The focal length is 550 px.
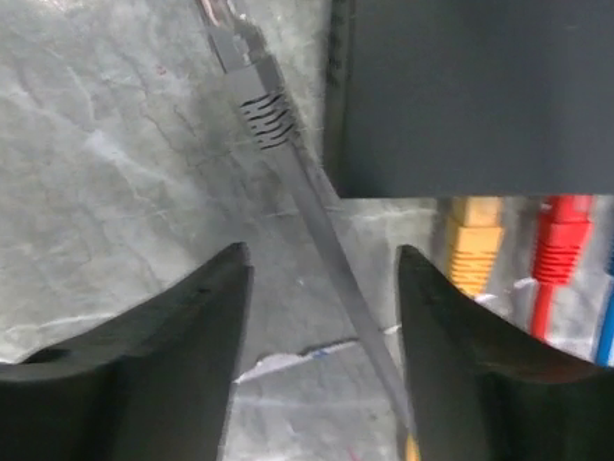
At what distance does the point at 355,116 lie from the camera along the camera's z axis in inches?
4.86

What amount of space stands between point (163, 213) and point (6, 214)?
4.0 centimetres

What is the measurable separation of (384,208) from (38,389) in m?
0.122

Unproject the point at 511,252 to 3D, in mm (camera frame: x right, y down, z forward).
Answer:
(66, 7, 176)

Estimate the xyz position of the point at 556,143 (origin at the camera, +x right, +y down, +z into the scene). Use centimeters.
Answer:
(6.3, -2.2, 13.3)

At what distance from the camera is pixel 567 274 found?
0.535 feet

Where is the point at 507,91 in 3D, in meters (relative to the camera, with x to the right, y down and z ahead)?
(0.048, -0.033, 0.126)

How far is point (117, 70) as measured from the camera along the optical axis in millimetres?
136

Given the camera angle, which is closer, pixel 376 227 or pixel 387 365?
pixel 376 227

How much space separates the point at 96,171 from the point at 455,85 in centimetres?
9.4

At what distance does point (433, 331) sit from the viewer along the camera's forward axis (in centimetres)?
9.2

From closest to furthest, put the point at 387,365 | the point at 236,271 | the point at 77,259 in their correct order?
the point at 236,271, the point at 77,259, the point at 387,365

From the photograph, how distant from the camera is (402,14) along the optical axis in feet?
0.377

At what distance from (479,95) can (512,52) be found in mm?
12

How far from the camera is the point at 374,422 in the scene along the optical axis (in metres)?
0.198

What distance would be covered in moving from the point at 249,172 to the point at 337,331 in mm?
61

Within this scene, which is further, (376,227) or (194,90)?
(376,227)

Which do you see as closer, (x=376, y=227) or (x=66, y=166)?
(x=66, y=166)

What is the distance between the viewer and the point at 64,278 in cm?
15.8

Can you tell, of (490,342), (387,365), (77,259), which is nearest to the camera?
(490,342)

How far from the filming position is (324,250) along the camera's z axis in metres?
0.166

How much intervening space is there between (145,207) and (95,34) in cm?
4.6

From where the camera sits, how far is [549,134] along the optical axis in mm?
132
